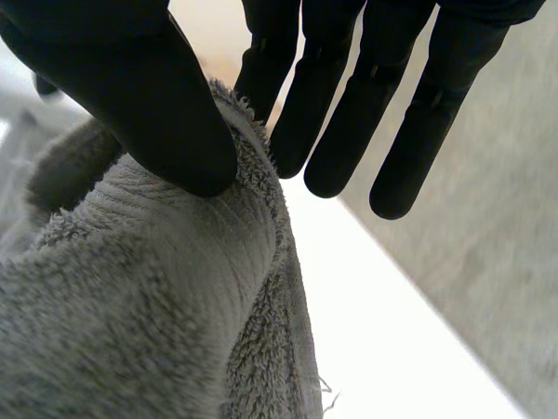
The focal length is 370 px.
Comparing point x=401, y=256 with point x=536, y=162, the object at greater depth is point x=401, y=256.
Comparing point x=448, y=351 with point x=347, y=223, the object at greater depth is point x=347, y=223.
Judging by eye, point x=524, y=137 is 0.599 m from the camera.
The camera is separated from point x=557, y=24 by 0.591 m.
The distance from the camera to point x=484, y=223 is 0.624 m.
